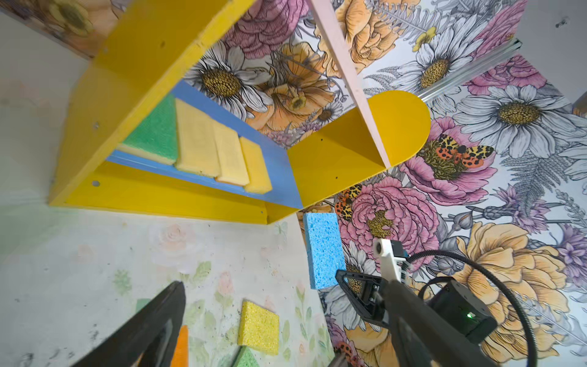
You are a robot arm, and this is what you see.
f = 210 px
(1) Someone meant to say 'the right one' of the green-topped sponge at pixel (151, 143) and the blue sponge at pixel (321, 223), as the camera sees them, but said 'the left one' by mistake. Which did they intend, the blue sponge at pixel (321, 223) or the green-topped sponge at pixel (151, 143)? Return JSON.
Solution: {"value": "the blue sponge"}
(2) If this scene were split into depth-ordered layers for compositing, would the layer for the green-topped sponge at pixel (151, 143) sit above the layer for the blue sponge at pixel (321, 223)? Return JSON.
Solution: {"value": "yes"}
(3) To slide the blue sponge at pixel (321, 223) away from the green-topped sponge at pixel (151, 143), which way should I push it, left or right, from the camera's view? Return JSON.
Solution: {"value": "right"}
